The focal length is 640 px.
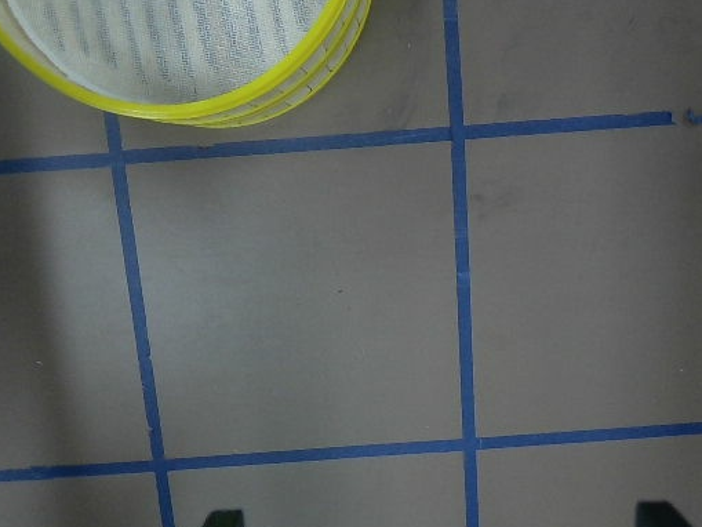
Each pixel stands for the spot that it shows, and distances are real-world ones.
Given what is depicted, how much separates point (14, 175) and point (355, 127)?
0.815 feet

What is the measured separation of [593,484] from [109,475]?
0.387 metres

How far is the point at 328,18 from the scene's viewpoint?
33.0 cm

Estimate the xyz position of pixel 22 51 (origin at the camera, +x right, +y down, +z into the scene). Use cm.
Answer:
(-17.7, -11.4, 35.9)

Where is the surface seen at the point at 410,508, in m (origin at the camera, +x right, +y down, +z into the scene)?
(0.048, 0.198, 0.509)

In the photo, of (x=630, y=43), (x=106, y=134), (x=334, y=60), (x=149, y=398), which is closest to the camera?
(x=334, y=60)

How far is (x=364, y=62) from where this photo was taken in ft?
1.472

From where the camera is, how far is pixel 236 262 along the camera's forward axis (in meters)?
0.480

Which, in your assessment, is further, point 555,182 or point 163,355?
point 163,355

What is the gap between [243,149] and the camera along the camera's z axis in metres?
0.464

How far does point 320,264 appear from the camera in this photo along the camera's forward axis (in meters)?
0.477

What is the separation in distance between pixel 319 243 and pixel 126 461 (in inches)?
9.24

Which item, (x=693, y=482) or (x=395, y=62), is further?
(x=693, y=482)

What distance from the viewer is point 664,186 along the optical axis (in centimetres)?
45.2

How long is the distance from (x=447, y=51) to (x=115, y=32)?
0.220m

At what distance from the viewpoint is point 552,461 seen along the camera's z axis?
1.623ft

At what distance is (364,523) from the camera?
1.683ft

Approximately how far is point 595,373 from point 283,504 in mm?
268

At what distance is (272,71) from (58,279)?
26.1cm

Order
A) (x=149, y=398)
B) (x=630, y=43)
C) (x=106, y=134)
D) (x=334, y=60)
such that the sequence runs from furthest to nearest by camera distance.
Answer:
(x=149, y=398), (x=106, y=134), (x=630, y=43), (x=334, y=60)

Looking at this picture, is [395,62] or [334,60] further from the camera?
[395,62]

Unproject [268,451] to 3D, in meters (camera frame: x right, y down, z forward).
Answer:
(-0.065, 0.149, 0.506)

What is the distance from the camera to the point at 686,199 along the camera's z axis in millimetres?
452
